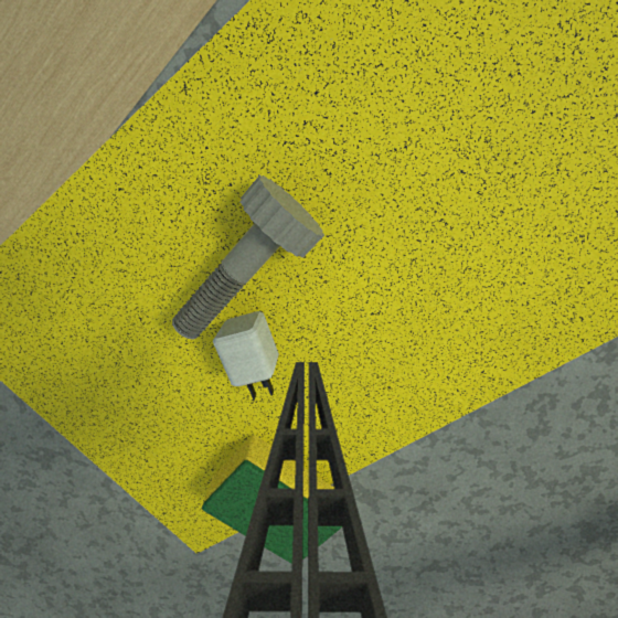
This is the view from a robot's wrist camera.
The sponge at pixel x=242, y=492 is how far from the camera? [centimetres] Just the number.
29

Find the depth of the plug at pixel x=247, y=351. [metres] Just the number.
0.24

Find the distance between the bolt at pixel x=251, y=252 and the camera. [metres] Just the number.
0.22

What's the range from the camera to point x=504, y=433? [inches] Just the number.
12

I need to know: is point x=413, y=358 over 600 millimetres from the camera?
No

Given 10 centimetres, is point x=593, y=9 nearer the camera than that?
No

